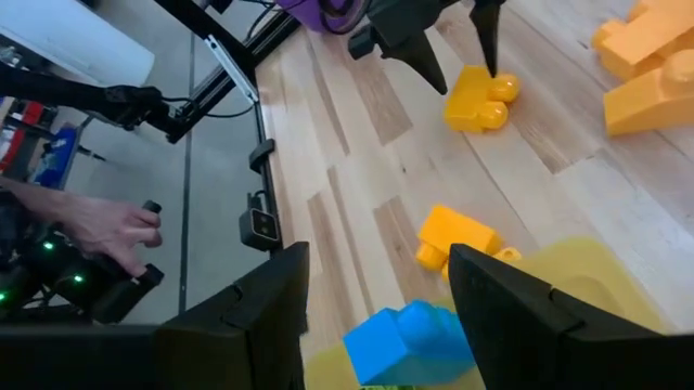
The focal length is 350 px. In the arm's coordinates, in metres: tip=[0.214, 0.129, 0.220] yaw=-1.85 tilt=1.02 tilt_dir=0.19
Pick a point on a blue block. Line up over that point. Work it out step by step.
Blue block: pixel (408, 348)
Spot straight below the gripper: (539, 338)
Error right in the picture ≈ -0.049 m
Error up in the picture ≈ -0.014 m
Picture right, in the arm's axes = (cos(yaw), sin(yaw)) = (cos(-1.85), sin(-1.85)) = (-0.276, -0.961)
Picture up, in the arm's axes = (-sin(yaw), cos(yaw)) = (0.961, -0.276)
Move = error right × picture right + error up × picture up = -0.049 × (-0.276, -0.961) + (-0.014) × (0.961, -0.276) = (0.000, 0.051) m
New position = tip + move = (0.214, 0.129) + (0.000, 0.051) = (0.214, 0.180) m
Distance to move = √(0.000² + 0.051²) = 0.051 m
Lined up before moving (within 0.02 m)? 0.051 ≥ 0.02, so no
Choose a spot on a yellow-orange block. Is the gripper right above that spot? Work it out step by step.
Yellow-orange block: pixel (475, 113)
Spot straight below the gripper: (539, 338)
Error right in the picture ≈ -0.003 m
Error up in the picture ≈ 0.211 m
Picture right, in the arm's axes = (cos(yaw), sin(yaw)) = (cos(-1.85), sin(-1.85)) = (-0.276, -0.961)
Picture up, in the arm's axes = (-sin(yaw), cos(yaw)) = (0.961, -0.276)
Move = error right × picture right + error up × picture up = -0.003 × (-0.276, -0.961) + 0.211 × (0.961, -0.276) = (0.204, -0.055) m
New position = tip + move = (0.214, 0.129) + (0.204, -0.055) = (0.418, 0.074) m
Distance to move = √(0.204² + (-0.055)²) = 0.211 m
Lined up (within 0.02 m)? 0.211 ≥ 0.02, so no
